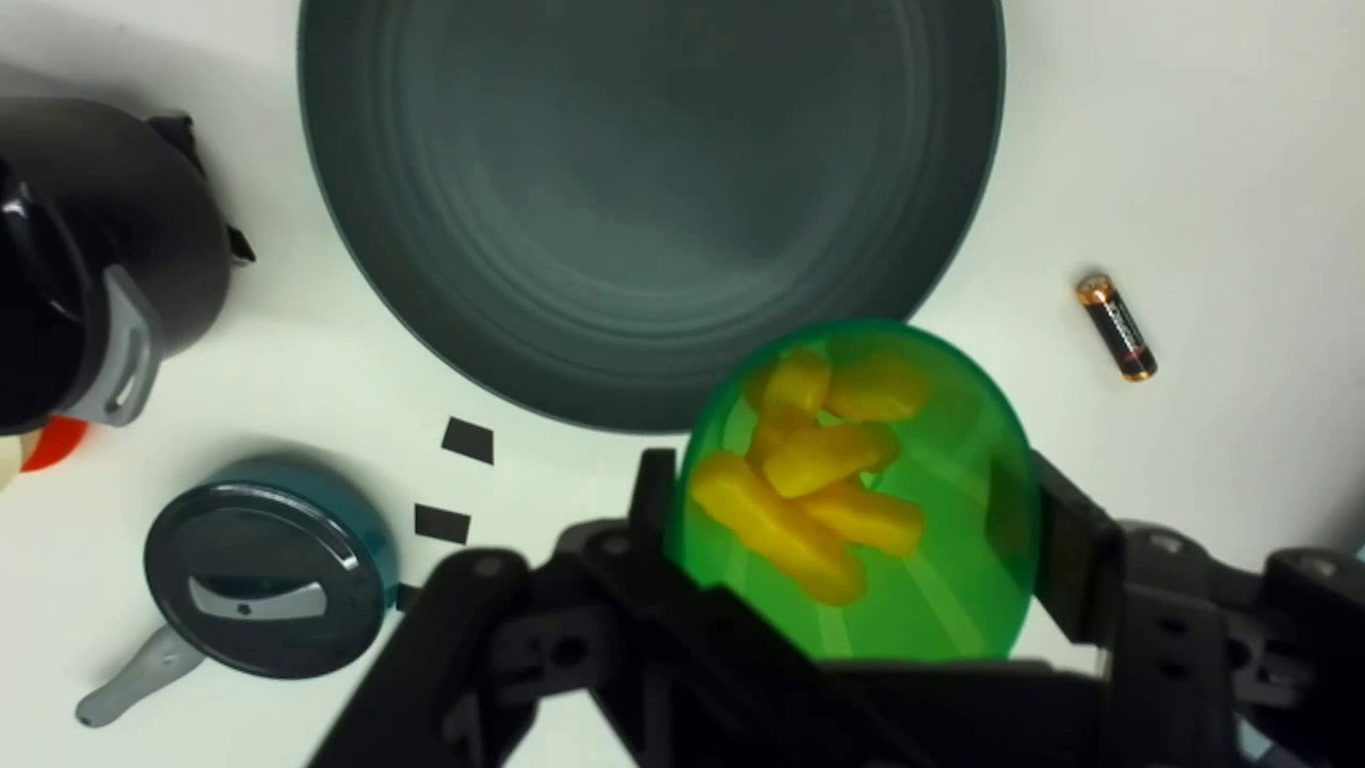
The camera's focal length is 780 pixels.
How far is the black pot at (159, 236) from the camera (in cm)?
29.9
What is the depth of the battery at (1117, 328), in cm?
33.6
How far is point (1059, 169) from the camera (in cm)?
30.9
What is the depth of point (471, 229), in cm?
31.9
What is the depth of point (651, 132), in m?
0.306
